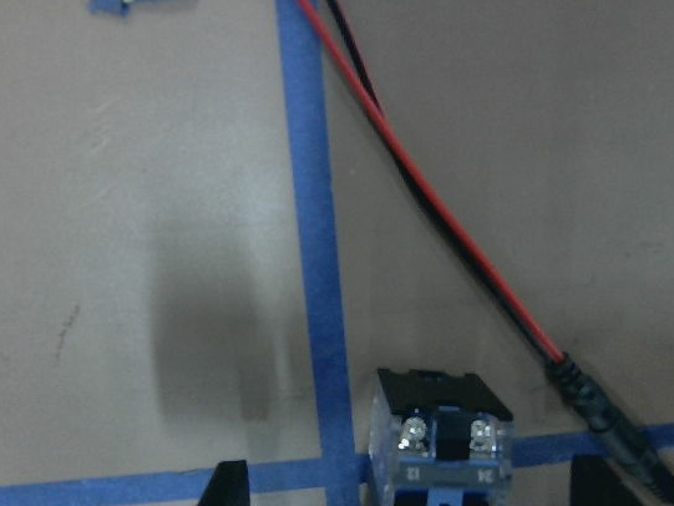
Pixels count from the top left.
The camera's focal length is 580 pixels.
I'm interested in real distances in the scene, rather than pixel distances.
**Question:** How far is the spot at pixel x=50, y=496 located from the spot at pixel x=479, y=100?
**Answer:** Approximately 0.164 m.

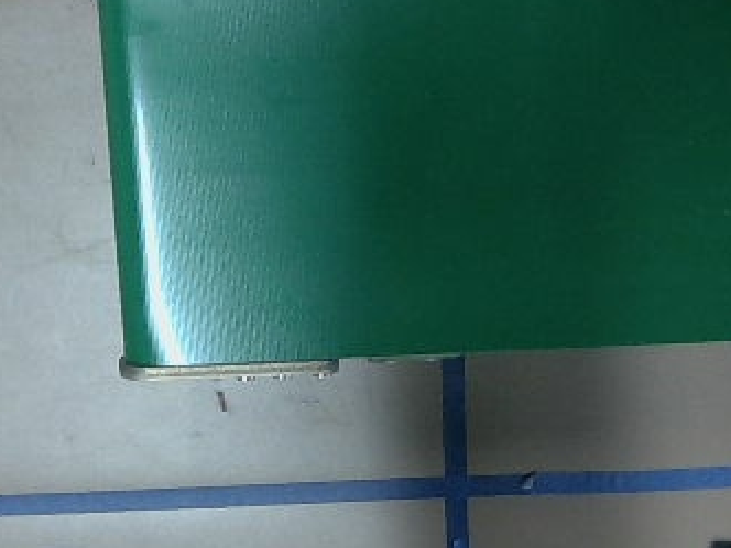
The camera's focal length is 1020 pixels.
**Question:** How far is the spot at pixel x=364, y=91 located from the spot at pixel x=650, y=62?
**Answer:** Approximately 0.100 m.

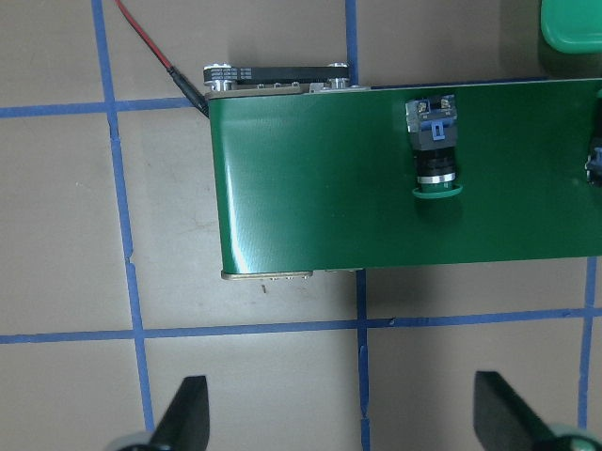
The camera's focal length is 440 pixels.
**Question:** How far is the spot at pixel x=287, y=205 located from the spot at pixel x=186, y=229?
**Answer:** Approximately 0.134 m.

